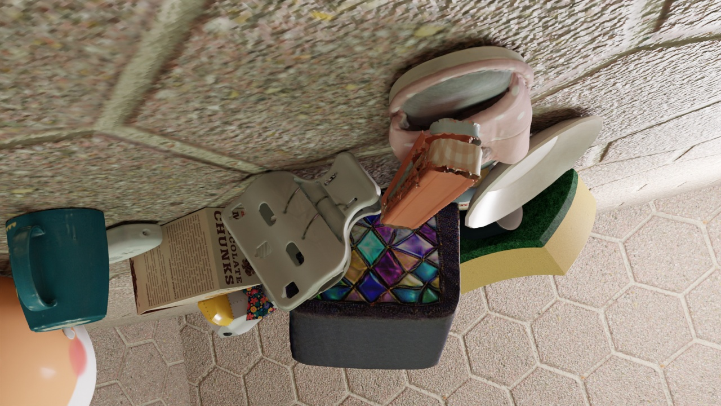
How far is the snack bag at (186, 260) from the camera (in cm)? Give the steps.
Endpoints: (137, 312), (258, 277)
True size ≈ 16.1 cm
Size in the image = √((258 - 137)² + (312 - 277)²) = 126 px
Focal length ≈ 520 px
Distance from the camera = focal length · true size / size in the image = 520 · 16.1 / 126 = 66.4 cm
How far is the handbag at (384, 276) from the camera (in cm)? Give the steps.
Endpoints: (290, 311), (455, 310)
True size ≈ 19.4 cm
Size in the image = √((455 - 290)² + (311 - 310)²) = 165 px
Distance from the camera = focal length · true size / size in the image = 520 · 19.4 / 165 = 61.1 cm
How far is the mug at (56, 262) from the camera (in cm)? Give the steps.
Endpoints: (56, 208), (56, 329)
True size ≈ 11.2 cm
Size in the image = 329 - 208 = 121 px
Distance from the camera = focal length · true size / size in the image = 520 · 11.2 / 121 = 48.1 cm
